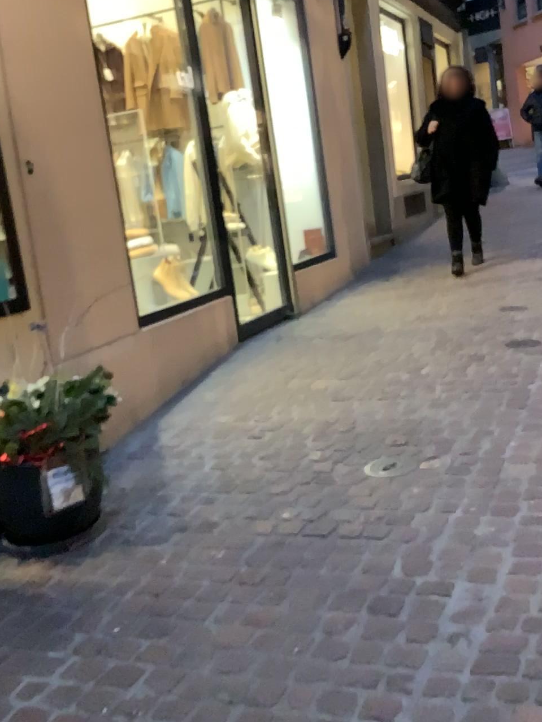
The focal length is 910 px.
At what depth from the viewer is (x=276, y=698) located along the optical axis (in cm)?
224

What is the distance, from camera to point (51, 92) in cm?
394

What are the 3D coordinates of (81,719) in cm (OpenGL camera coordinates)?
(-46, -86, -227)

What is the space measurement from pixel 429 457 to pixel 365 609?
1119mm

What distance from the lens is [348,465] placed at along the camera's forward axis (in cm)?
363

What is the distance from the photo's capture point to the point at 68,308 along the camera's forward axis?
13.2 feet

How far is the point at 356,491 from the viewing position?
3.38 m

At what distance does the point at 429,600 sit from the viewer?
101 inches

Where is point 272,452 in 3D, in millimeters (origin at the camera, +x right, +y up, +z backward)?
(7, -386, -3886)

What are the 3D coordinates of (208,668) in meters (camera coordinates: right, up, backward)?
(-0.16, -0.79, -2.40)

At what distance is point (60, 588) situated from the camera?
2.96 meters

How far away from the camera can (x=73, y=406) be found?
10.7 feet

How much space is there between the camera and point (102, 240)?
434 centimetres

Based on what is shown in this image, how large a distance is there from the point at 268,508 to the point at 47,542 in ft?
2.57
